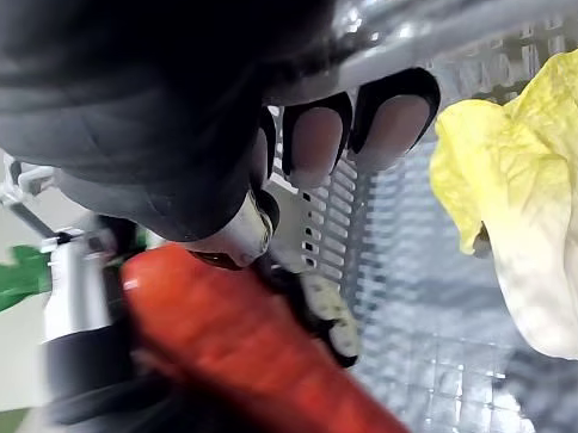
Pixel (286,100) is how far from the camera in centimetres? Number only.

7.5

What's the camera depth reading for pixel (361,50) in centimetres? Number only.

6.3

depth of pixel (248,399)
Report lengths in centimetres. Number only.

13.3

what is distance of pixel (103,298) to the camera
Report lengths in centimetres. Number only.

12.6

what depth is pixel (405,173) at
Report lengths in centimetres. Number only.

42.9

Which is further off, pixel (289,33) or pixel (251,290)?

pixel (251,290)

